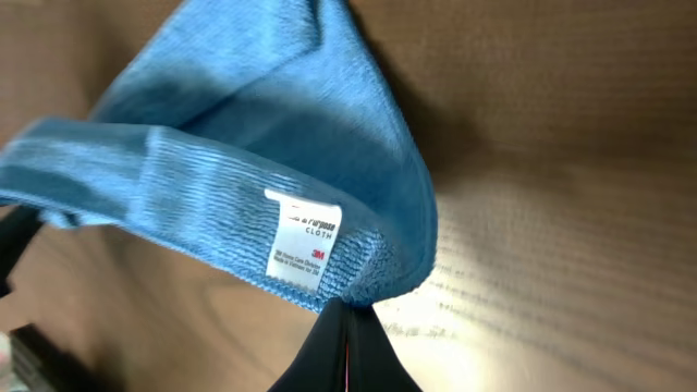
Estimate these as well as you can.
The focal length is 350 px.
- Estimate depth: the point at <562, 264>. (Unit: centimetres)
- In this image, the depth of the point at <562, 264> is roughly 13.5 centimetres.
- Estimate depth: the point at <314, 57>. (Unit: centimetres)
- In this image, the depth of the point at <314, 57> is roughly 17.2 centimetres.
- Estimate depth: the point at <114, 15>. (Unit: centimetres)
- In this image, the depth of the point at <114, 15> is roughly 27.9 centimetres.
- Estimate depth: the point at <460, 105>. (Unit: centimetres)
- In this image, the depth of the point at <460, 105> is roughly 14.9 centimetres.
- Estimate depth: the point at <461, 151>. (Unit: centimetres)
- In this image, the depth of the point at <461, 151> is roughly 15.1 centimetres.
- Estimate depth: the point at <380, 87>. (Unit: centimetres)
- In this image, the depth of the point at <380, 87> is roughly 15.9 centimetres.
